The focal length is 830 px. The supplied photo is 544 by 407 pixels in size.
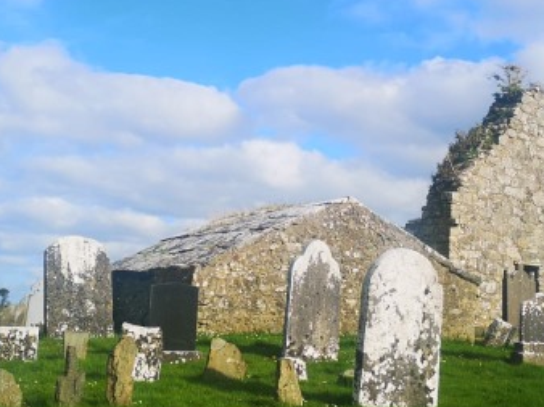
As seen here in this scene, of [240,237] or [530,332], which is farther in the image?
[240,237]

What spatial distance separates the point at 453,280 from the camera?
71.3 ft

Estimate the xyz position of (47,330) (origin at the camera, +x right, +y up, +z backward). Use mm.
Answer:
(-4224, -2385, -16085)

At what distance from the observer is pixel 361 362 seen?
947 cm

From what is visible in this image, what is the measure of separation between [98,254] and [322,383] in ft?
22.5

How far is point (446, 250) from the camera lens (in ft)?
75.2

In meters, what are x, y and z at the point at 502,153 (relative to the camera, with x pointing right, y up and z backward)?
(6.85, 1.47, -24.28)

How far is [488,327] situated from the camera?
20862 mm

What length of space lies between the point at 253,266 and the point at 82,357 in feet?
23.9

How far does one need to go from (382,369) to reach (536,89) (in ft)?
60.4

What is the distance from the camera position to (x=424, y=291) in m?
9.61

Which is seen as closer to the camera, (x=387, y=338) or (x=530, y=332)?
(x=387, y=338)

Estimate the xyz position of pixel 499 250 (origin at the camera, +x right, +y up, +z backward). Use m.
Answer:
(6.64, -1.36, -24.10)

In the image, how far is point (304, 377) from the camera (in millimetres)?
11634

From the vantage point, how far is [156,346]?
36.7ft

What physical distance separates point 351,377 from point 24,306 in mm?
15708

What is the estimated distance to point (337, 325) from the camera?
14.1 m

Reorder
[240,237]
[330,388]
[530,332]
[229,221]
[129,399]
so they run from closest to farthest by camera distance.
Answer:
[129,399], [330,388], [530,332], [240,237], [229,221]

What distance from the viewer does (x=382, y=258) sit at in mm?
9760

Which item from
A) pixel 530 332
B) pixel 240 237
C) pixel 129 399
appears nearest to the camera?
pixel 129 399

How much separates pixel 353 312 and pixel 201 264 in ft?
14.4

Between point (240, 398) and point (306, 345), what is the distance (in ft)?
13.7

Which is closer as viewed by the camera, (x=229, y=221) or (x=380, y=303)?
(x=380, y=303)
